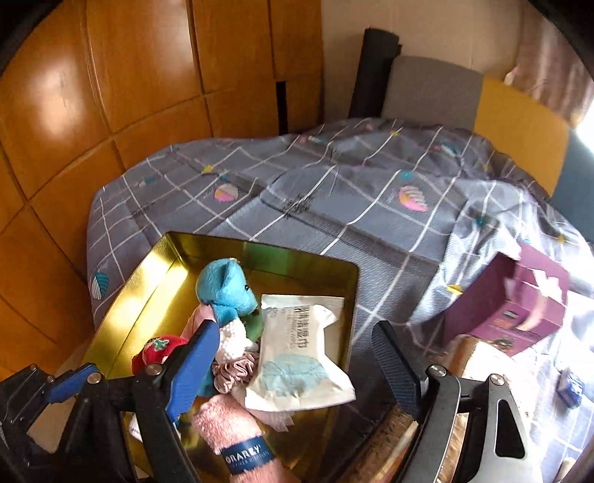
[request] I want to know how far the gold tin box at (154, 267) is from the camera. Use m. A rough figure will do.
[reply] The camera is 0.29 meters from the gold tin box at (154, 267).
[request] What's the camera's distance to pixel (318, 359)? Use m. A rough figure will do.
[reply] Its depth is about 0.16 meters.
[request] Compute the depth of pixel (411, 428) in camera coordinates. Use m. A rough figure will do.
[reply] Close to 0.10 meters.
